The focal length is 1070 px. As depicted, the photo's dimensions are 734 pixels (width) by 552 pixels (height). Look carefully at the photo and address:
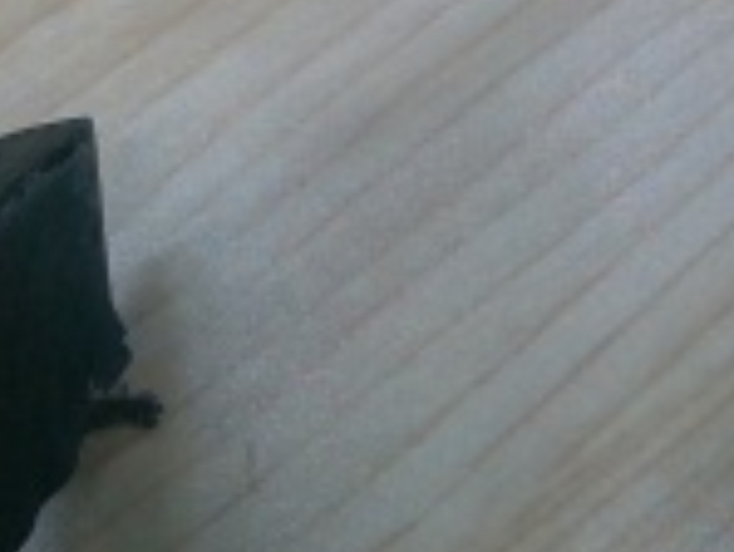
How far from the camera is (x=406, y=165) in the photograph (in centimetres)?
11.1

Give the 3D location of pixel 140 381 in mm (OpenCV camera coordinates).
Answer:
(-21, 10, 105)

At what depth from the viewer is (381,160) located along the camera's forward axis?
0.365 feet

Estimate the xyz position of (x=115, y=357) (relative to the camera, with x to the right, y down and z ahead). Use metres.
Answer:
(-0.023, 0.007, 0.104)

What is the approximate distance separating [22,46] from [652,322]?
74 millimetres

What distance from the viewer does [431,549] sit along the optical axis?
9.8 centimetres

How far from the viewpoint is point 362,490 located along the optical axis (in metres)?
0.100

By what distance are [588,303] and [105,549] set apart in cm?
5.0

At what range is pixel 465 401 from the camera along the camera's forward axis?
102mm

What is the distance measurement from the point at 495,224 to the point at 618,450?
0.082ft

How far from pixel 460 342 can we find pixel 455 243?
10mm

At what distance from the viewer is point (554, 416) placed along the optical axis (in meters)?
0.101

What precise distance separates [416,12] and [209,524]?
0.188 feet

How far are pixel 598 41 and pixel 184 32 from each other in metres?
0.046

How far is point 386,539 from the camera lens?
9.9 cm

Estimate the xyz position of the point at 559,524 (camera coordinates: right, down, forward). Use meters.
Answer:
(0.017, 0.022, 0.098)

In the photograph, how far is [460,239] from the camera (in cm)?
10.8

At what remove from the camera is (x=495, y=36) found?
11.5cm
